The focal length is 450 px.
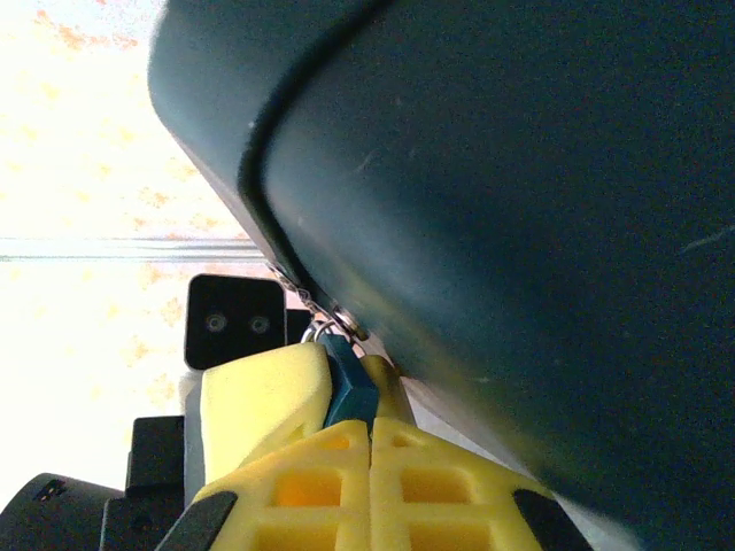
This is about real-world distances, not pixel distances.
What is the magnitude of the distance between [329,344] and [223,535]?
59 millimetres

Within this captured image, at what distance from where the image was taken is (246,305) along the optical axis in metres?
0.19

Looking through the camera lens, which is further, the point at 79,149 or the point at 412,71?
the point at 79,149

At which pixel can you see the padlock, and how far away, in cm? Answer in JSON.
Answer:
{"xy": [350, 390], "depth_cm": 9.8}

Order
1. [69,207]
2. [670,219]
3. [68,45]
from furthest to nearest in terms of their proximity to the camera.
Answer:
1. [69,207]
2. [68,45]
3. [670,219]

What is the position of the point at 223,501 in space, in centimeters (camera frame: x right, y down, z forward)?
(-2.1, 3.2, 6.3)

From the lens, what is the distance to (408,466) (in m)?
0.07

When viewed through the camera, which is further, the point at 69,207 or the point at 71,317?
the point at 71,317

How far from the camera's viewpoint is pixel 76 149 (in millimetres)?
625

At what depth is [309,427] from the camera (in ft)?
0.33

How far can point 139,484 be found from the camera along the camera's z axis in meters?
0.14

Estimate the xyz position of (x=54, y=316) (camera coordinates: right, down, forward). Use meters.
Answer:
(-0.563, 0.079, 0.788)

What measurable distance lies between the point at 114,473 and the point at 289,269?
2.520 ft

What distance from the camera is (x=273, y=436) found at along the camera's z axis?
0.322ft

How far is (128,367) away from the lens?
0.76 m

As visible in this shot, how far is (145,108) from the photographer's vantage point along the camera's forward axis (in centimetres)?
56.2

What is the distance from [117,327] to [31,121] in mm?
364

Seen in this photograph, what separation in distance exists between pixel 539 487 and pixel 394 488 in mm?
21
